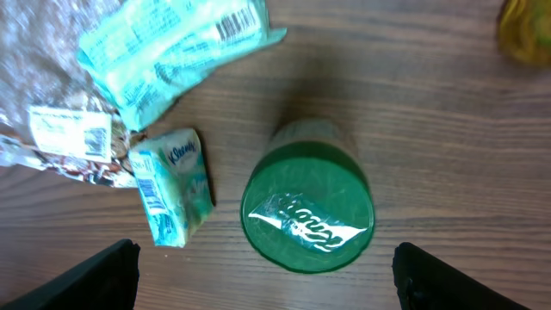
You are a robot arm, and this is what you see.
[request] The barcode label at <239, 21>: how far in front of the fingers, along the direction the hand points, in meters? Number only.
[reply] 0.115
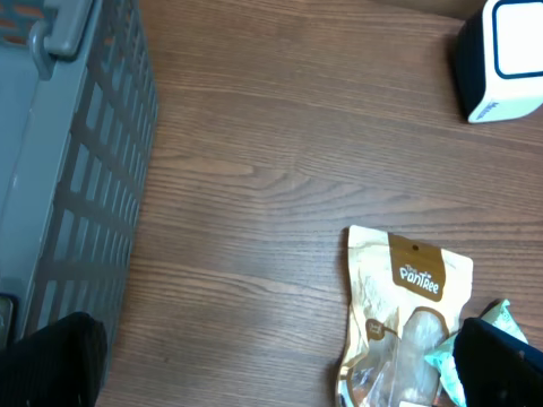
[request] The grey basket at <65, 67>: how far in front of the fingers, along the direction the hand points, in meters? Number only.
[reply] 0.092
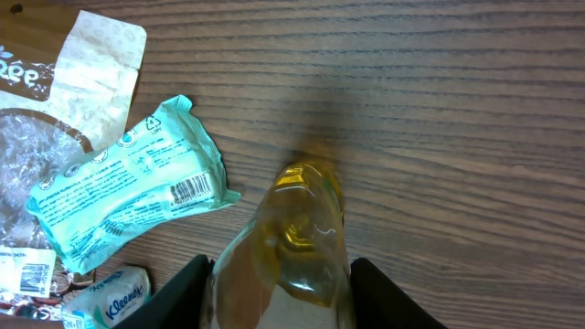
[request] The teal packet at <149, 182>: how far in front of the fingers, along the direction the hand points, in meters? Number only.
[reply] 0.090
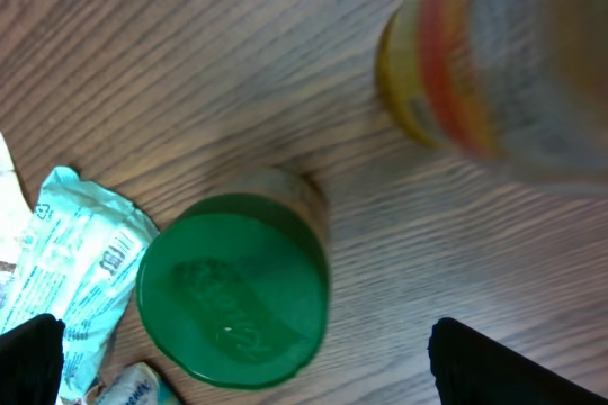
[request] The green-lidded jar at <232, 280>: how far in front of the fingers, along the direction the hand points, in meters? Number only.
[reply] 0.021
